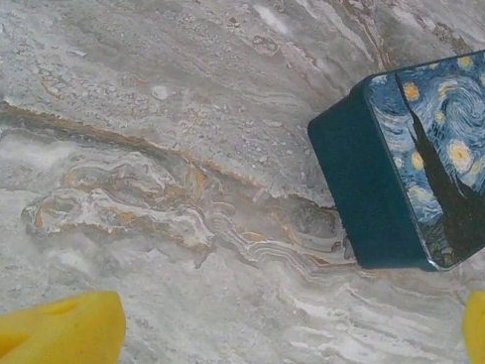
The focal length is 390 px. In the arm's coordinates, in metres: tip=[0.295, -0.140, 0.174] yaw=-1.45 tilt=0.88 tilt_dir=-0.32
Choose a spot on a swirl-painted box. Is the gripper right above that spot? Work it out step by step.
Swirl-painted box: at (435, 154)
Going straight down, the gripper lands at: (169, 303)
Error right in the picture ≈ 0.145 m
Error up in the picture ≈ 0.092 m
Picture right, in the arm's axes = (cos(yaw), sin(yaw)) = (cos(-1.45), sin(-1.45)) = (0.121, -0.993)
Picture up, in the arm's axes = (-sin(yaw), cos(yaw)) = (0.993, 0.121)
Move = error right · picture right + error up · picture up = 0.145 · (0.121, -0.993) + 0.092 · (0.993, 0.121) = (0.109, -0.133) m
Target = tip + move = (0.295, -0.140) + (0.109, -0.133) = (0.404, -0.273) m
Distance to move = √(0.109² + (-0.133)²) = 0.172 m
Lined up (within 0.02 m)? 0.172 ≥ 0.02, so no
